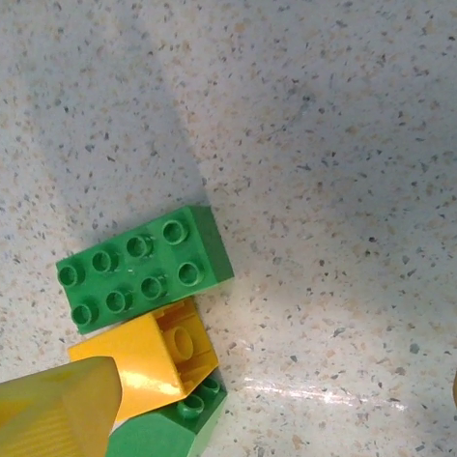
To crop the yellow brick @ <149, 363> out of the photo while keeping the loose green brick @ <144, 271>, which edge should you trim from: top or bottom?
(1) bottom (2) top
(1)
If air were blown at the loose green brick @ <144, 271> from the outside inward toward the photo's middle, which way would the loose green brick @ <144, 271> be pushed, right or left?
(1) right (2) left
(1)
In normalised coordinates running from -1 at the right edge to +1 at the left edge, is the loose green brick @ <144, 271>'s horizontal coordinate positive or negative?
(1) negative (2) positive
(2)
To tap the lowest green lego @ <167, 435> on the edge nearest to the gripper, which edge should the gripper aim for, right or left as seen by the camera?
(1) left (2) right
(2)
